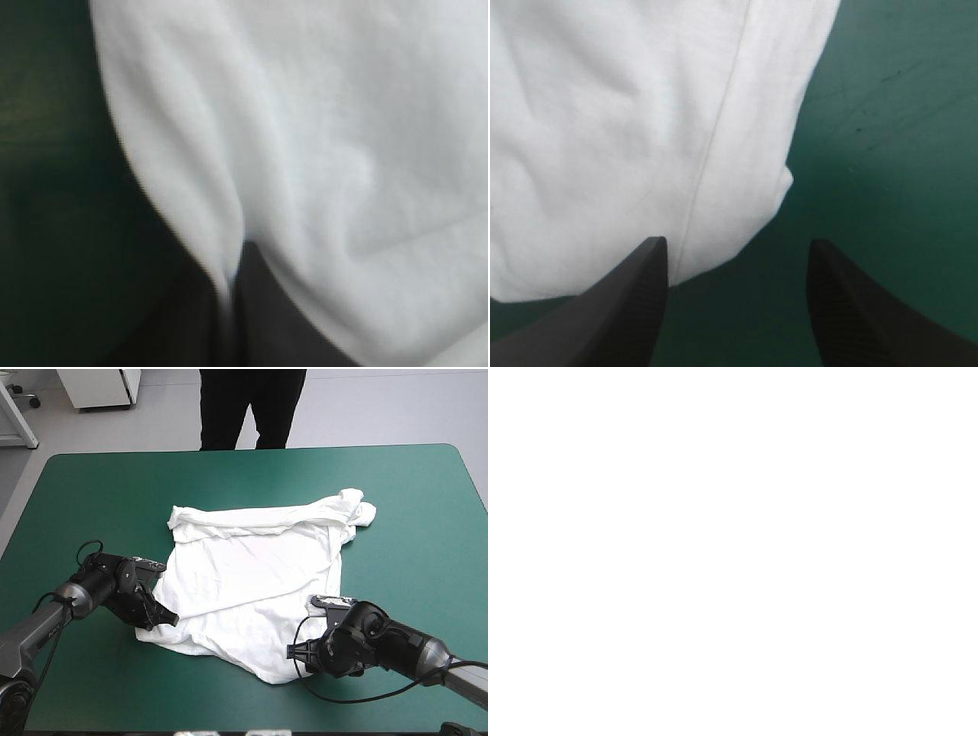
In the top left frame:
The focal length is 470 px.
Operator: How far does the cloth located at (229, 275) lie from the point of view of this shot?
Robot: About 0.105 m.
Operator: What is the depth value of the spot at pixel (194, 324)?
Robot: It's 0.081 m away.
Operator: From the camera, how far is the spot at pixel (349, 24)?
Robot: The camera is 0.099 m from the spot at pixel (349, 24).
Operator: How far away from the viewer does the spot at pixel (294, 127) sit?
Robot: 0.105 m, roughly.
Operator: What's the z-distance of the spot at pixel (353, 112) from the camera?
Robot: I'd say 0.106 m.
